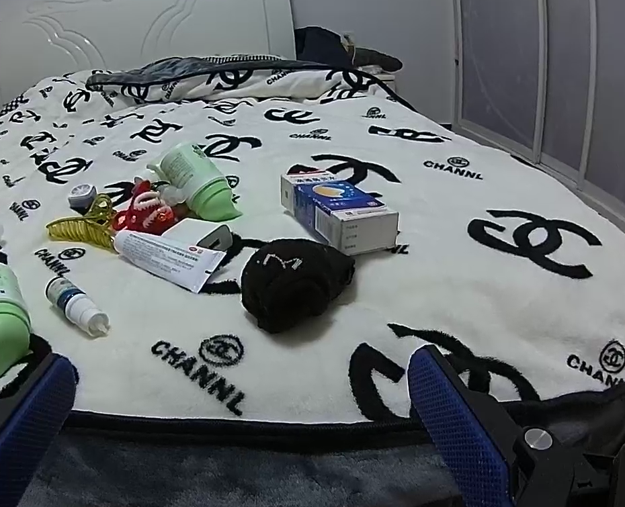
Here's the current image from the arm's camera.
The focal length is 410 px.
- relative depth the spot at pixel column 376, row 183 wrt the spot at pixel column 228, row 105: -15.5 inches.
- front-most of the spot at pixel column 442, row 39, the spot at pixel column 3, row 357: The spot at pixel column 3, row 357.
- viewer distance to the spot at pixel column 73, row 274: 12.4 inches.
